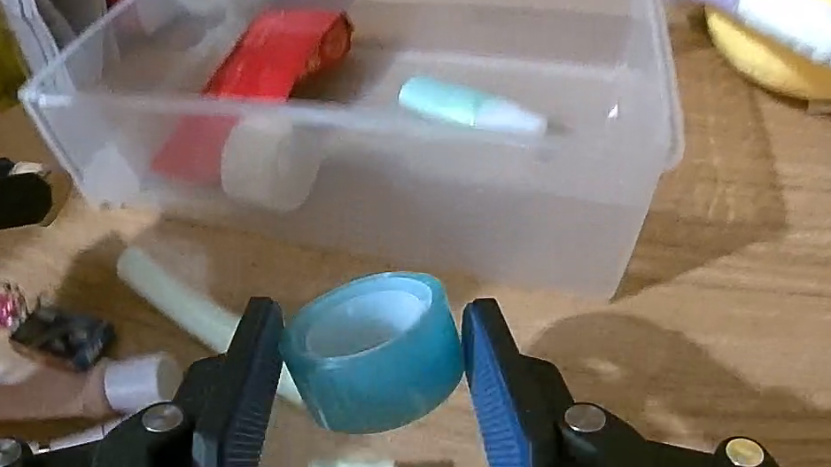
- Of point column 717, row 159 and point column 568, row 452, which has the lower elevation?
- point column 717, row 159
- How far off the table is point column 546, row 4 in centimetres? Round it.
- 4 cm
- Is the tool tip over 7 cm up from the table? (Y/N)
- N
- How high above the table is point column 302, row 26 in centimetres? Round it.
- 3 cm
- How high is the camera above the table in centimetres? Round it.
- 17 cm
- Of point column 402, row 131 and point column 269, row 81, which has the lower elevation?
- point column 269, row 81
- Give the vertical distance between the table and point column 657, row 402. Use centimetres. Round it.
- 0 cm
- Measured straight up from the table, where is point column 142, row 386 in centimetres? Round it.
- 2 cm
